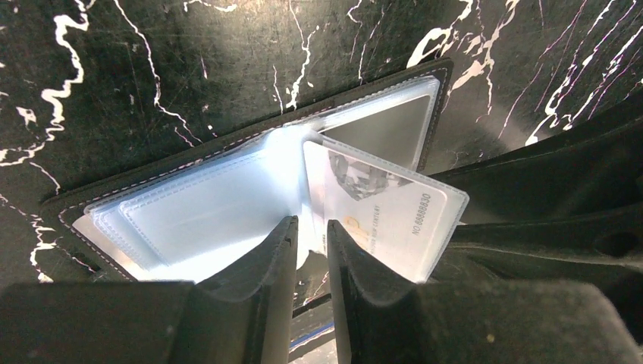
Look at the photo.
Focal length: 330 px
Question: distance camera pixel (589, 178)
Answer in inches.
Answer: 4.8 inches

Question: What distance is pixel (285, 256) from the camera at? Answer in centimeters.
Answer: 10.5 centimeters

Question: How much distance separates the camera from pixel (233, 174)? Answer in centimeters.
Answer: 11.8 centimeters

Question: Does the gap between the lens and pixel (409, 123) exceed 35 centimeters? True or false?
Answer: false

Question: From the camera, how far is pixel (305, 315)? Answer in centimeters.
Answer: 29.2 centimeters

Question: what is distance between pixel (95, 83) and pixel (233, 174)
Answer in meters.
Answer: 0.049 meters

